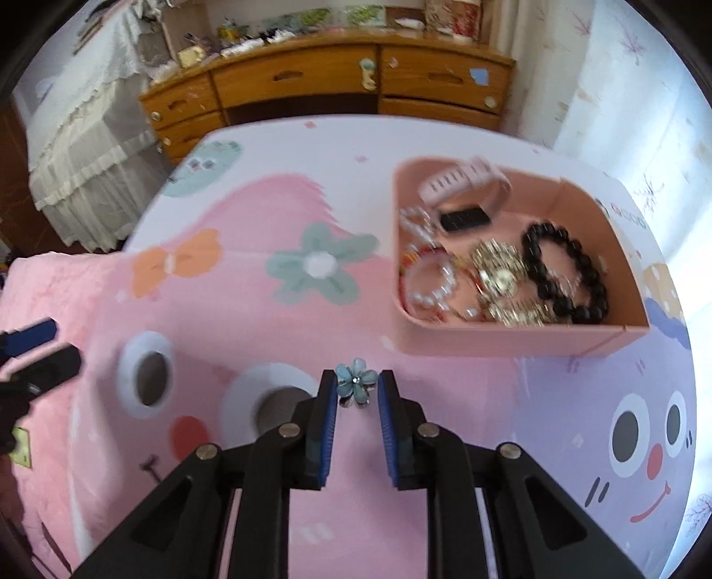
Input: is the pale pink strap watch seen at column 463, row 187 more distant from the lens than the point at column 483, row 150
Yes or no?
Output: No.
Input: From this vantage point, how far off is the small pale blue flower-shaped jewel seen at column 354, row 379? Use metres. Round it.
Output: 0.12 metres, roughly.
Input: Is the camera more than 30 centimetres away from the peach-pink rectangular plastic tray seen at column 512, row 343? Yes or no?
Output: No.
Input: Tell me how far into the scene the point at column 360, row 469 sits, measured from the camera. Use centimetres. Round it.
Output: Estimated at 13 centimetres.
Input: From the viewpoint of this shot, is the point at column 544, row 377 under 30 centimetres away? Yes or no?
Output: Yes.
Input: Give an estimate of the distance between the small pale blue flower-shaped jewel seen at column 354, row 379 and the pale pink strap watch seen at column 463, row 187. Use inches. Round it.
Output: I'd say 5 inches.
